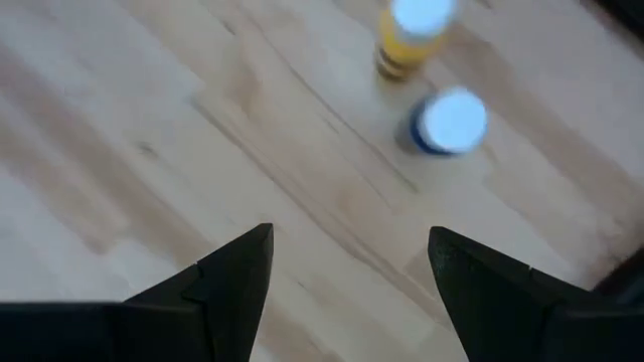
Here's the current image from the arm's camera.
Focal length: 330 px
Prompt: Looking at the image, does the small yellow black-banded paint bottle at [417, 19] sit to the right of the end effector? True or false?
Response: true

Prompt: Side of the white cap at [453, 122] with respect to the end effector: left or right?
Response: right

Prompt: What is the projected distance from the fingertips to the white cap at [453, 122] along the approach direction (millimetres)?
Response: 50

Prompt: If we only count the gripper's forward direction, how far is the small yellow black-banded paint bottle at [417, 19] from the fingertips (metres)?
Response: 0.064

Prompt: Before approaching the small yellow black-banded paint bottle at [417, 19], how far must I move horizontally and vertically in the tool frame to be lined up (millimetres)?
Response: 31 to the right, 73 up

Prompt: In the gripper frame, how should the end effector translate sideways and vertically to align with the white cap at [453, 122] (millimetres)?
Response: 48 to the right, 30 up

